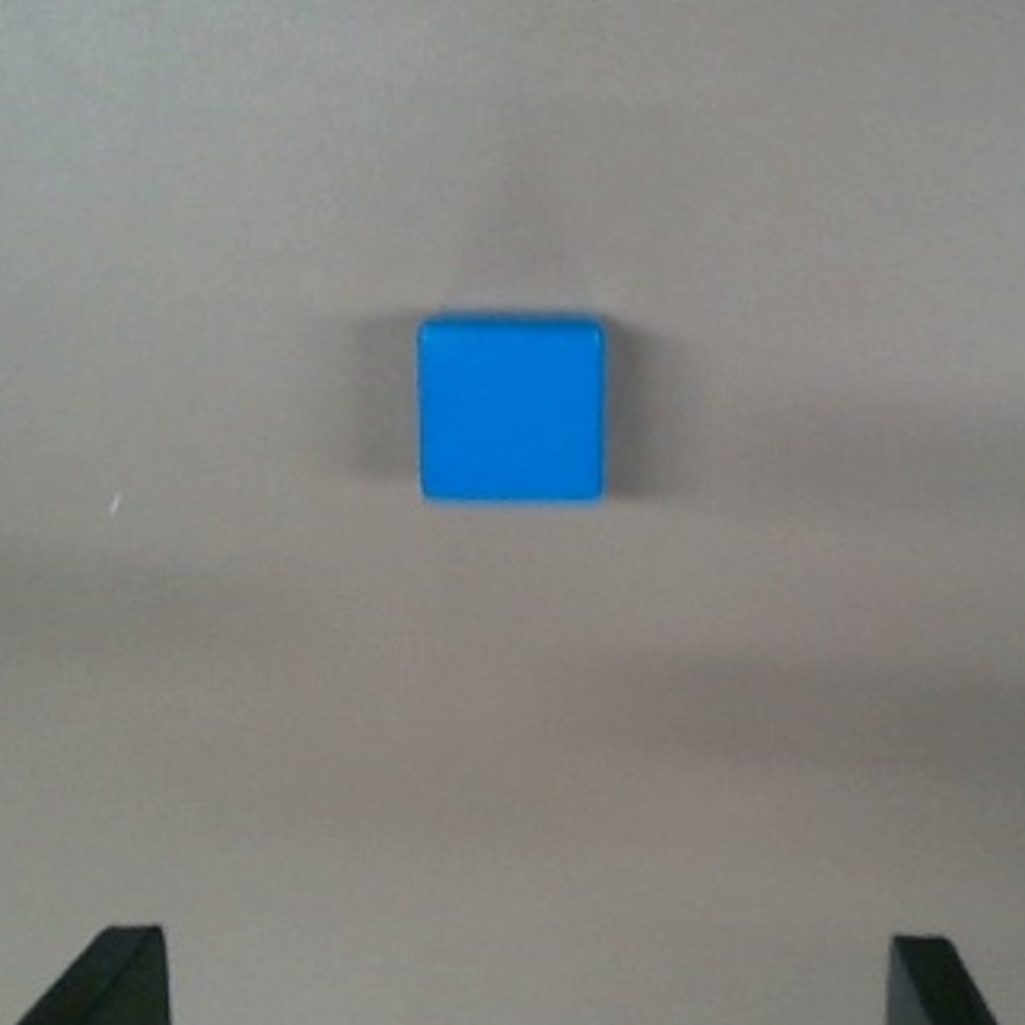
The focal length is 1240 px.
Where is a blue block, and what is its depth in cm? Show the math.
Location: (510, 386)
Edges: (418, 407), (603, 407)
Apparent span = 603 - 418 = 185 px
Real span ≈ 5.0 cm
Distance from the camera = focal length × real span / apparent span = 1240 × 5.0 / 185 = 33.5 cm
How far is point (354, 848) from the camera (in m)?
0.42
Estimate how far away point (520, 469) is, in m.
0.34
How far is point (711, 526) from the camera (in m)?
0.39
